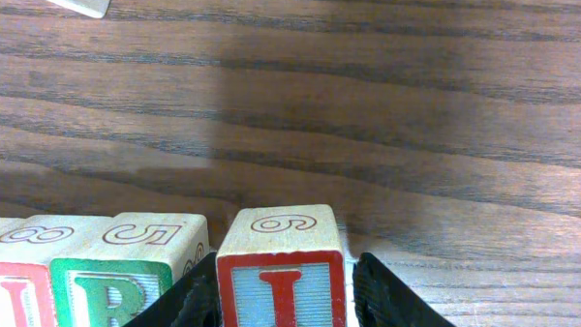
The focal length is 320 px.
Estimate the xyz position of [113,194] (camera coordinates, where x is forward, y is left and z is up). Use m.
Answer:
(0.102, 0.058, -0.010)

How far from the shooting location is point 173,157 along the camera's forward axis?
0.323 feet

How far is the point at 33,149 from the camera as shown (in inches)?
3.90

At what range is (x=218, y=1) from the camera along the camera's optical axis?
0.09 metres

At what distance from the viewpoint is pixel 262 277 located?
7.2 centimetres

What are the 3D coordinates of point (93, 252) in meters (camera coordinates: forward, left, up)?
(0.076, 0.048, -0.022)

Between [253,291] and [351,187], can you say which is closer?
[253,291]

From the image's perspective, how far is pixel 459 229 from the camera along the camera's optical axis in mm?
101

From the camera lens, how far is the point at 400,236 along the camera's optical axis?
102 millimetres

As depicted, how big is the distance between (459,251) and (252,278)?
0.07 m

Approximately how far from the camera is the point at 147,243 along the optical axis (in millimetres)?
81

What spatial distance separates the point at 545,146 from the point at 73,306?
0.449ft

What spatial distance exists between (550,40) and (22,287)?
153mm

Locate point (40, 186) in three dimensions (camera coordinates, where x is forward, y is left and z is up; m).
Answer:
(0.102, 0.083, -0.008)

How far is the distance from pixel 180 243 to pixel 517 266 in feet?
0.35

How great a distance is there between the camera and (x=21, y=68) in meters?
0.09

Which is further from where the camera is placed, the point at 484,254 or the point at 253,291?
the point at 484,254

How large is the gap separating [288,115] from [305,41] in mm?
22

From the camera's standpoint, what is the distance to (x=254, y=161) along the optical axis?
9.8cm

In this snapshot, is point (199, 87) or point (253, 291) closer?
point (253, 291)
